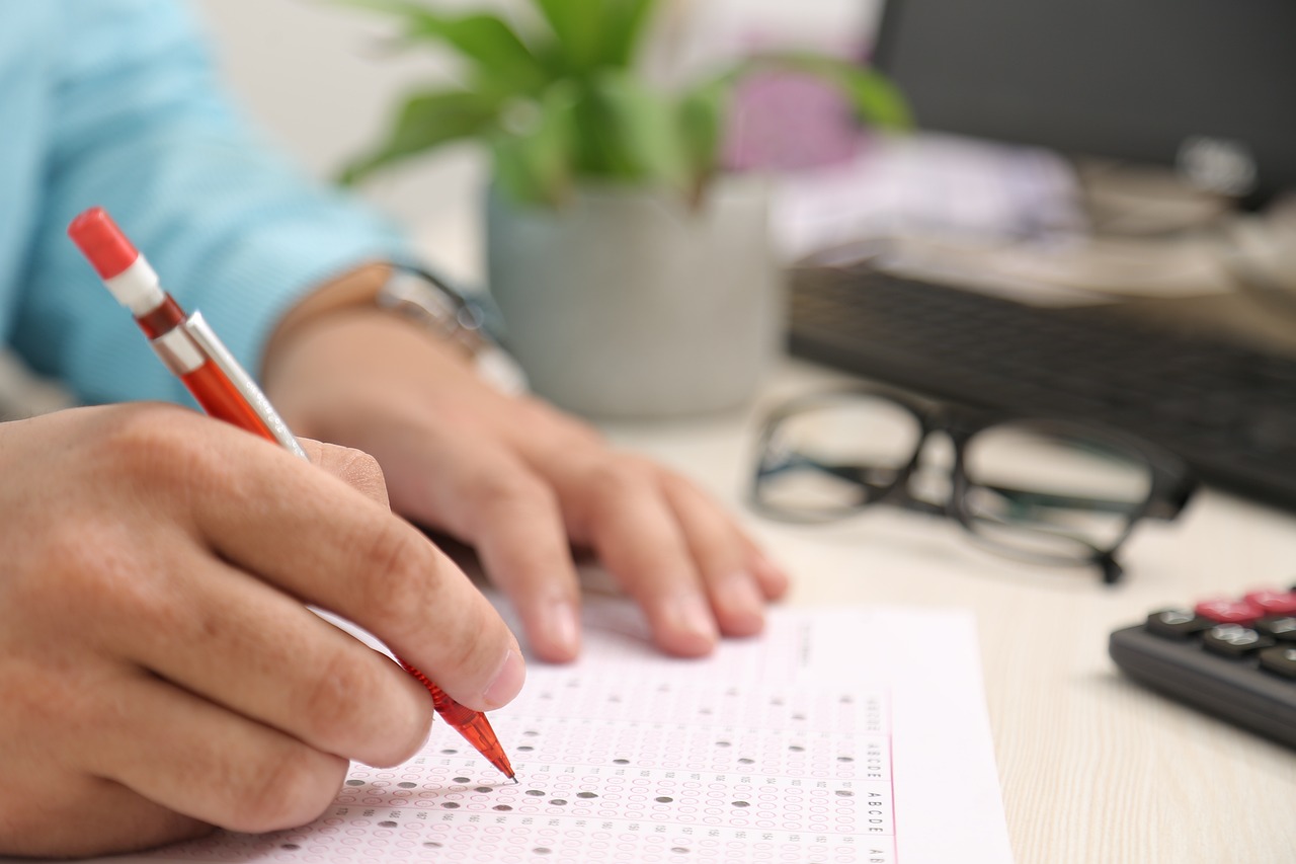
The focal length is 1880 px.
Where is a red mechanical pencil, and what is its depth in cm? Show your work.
Pixel: (227, 398)
Endpoints: (87, 212), (514, 780)
Span in pixels = sqrt((514 - 87)^2 + (780 - 212)^2) = 711 px
Real span: about 13.6 cm
Distance from the camera = focal length * real span / span in pixels = 1880 * 13.6 / 711 = 36.0 cm
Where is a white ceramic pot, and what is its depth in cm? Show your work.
Pixel: (639, 299)
Endpoints: (491, 288), (782, 309)
Span in pixels = sqrt((782 - 491)^2 + (309 - 288)^2) = 292 px
Real span: about 10.4 cm
Distance from the camera = focal length * real span / span in pixels = 1880 * 10.4 / 292 = 67.0 cm
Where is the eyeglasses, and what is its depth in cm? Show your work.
Pixel: (968, 474)
Endpoints: (758, 447), (1186, 501)
Span in pixels = sqrt((1186 - 758)^2 + (501 - 447)^2) = 431 px
Real span: about 13.9 cm
Distance from the camera = focal length * real span / span in pixels = 1880 * 13.9 / 431 = 60.6 cm
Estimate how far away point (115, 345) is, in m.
0.67
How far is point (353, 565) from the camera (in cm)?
36.4
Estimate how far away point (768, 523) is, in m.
0.59
